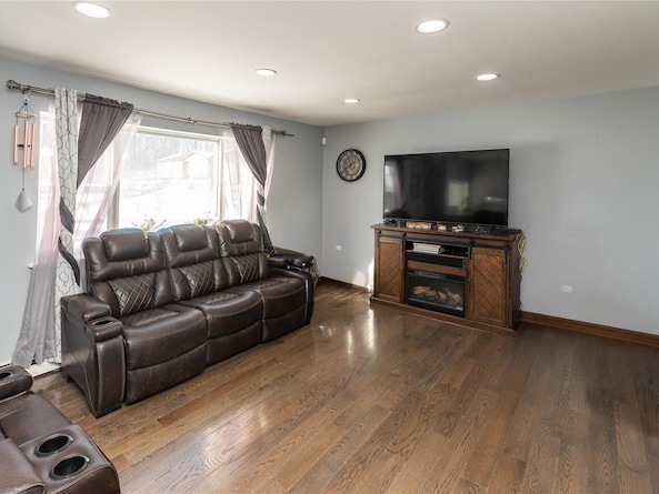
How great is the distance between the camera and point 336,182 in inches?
229

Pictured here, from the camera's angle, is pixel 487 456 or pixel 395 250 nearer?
pixel 487 456

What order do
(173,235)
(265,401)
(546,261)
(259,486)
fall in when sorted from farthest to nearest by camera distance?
(546,261), (173,235), (265,401), (259,486)

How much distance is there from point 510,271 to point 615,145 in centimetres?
158

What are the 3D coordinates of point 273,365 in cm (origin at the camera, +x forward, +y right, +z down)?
(319, -48, 102)

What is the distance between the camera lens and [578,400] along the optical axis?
108 inches

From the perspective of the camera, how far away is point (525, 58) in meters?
2.76

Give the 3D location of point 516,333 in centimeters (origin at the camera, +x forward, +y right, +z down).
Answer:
(396, 196, 91)

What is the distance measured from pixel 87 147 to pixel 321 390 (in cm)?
279

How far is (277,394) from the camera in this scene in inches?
108

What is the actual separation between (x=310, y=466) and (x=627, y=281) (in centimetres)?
365

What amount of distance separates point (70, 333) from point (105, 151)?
1.60m

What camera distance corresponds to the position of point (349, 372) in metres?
3.10

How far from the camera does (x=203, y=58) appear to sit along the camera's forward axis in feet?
8.99

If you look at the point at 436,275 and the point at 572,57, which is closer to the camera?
the point at 572,57

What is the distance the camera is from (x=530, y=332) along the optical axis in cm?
404

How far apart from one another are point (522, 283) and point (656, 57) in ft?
7.94

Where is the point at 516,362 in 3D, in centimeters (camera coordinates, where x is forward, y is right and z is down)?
(334, 165, 102)

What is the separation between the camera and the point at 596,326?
398 cm

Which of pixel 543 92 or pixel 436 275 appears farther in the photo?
pixel 436 275

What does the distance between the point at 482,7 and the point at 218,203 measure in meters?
3.42

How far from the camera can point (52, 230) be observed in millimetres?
3000

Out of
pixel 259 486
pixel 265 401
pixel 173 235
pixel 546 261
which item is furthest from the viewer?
pixel 546 261
